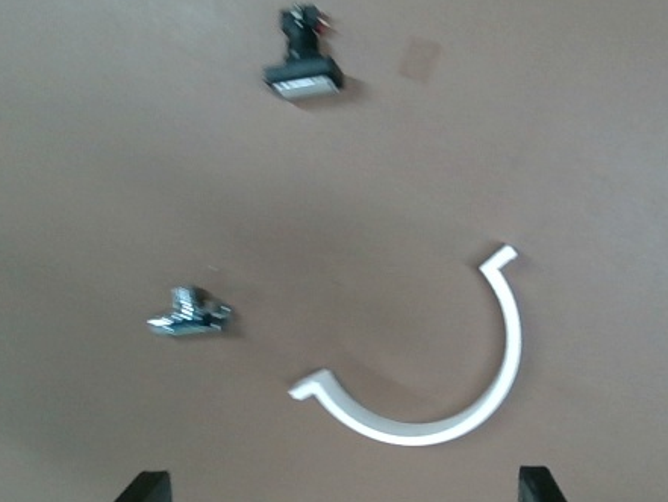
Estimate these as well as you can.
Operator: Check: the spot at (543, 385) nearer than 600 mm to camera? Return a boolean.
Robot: True
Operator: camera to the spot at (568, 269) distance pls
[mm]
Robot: 400
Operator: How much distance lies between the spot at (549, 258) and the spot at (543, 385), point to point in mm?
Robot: 92
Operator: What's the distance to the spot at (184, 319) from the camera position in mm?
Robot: 461
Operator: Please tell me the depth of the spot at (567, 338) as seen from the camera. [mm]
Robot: 403
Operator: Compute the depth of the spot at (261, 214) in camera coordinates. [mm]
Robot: 456
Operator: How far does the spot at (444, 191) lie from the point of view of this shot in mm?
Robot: 419
